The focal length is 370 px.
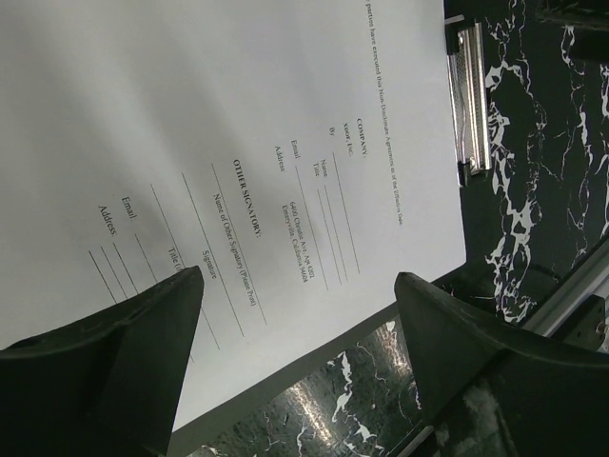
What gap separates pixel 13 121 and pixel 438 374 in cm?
15.9

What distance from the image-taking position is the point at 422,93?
20.9cm

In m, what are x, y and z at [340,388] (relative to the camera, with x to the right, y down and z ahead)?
(0.022, 0.099, 0.233)

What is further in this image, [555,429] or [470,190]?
[470,190]

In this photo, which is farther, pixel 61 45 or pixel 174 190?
pixel 174 190

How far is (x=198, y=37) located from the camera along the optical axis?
0.479ft

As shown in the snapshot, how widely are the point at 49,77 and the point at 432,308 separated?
0.148 metres

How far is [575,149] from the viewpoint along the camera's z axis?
302 mm

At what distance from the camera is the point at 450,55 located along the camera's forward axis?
0.697 ft

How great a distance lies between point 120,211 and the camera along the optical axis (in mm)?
147

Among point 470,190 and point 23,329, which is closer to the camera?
point 23,329

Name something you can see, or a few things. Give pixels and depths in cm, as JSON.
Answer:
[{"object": "clip", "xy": [473, 95], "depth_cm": 22.8}, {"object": "sheet", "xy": [239, 143], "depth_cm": 16.4}]

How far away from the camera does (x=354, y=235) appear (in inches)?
8.21

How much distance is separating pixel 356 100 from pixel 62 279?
6.08 inches

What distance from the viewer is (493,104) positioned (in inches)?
9.49

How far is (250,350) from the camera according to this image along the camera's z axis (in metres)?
0.192

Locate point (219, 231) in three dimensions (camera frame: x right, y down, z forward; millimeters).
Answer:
(-39, 0, 169)

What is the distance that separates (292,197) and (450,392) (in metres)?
0.114
